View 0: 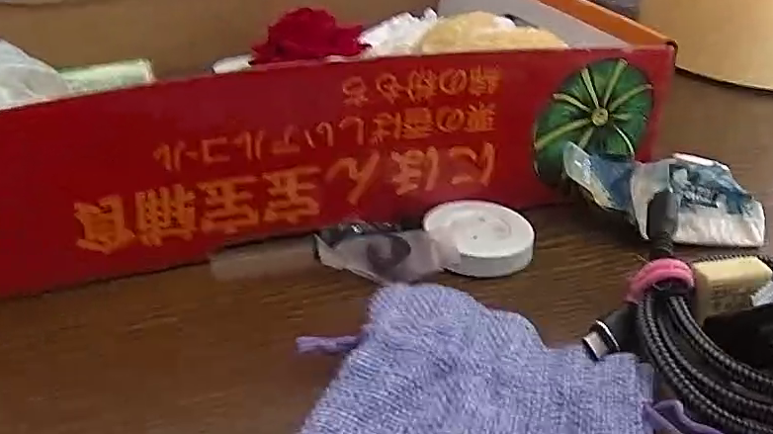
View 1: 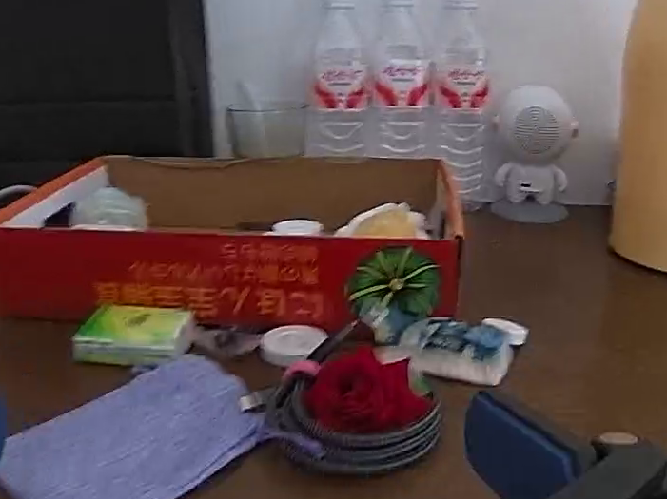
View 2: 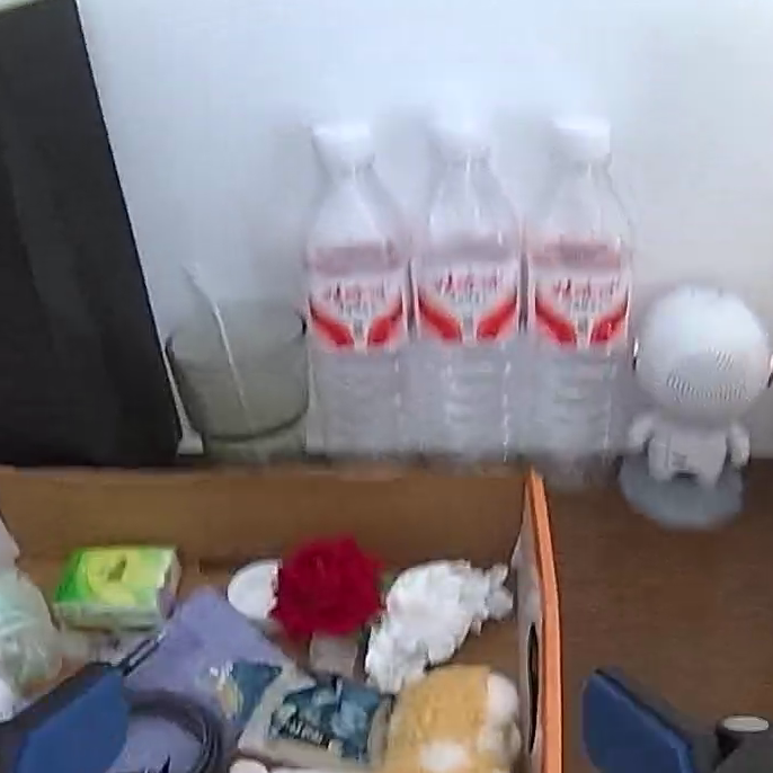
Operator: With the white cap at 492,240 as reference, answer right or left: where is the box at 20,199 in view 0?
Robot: left
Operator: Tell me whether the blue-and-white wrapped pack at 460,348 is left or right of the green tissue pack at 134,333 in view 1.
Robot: right
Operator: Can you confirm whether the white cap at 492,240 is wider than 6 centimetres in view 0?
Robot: no
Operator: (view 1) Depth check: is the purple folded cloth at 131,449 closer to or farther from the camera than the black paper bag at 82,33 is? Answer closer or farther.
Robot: closer
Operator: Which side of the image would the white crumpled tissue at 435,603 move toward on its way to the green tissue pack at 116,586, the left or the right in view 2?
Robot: left
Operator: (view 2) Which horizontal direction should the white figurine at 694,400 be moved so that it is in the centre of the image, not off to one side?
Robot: left
